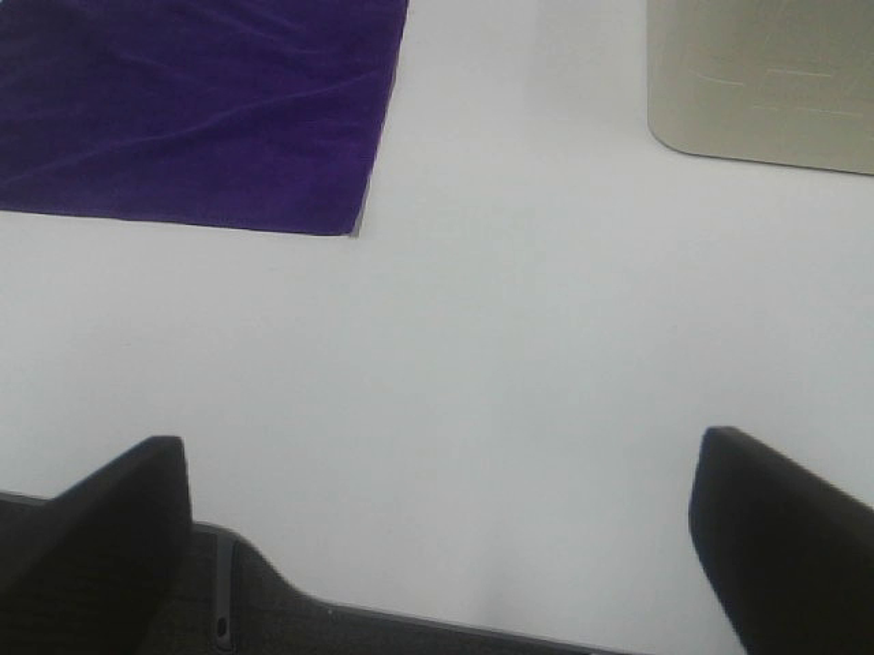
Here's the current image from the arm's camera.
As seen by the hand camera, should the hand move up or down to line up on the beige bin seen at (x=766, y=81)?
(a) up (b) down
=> (a)
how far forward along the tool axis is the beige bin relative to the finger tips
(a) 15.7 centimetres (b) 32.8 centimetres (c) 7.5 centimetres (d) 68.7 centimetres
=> (b)
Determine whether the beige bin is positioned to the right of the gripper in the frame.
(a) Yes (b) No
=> (a)
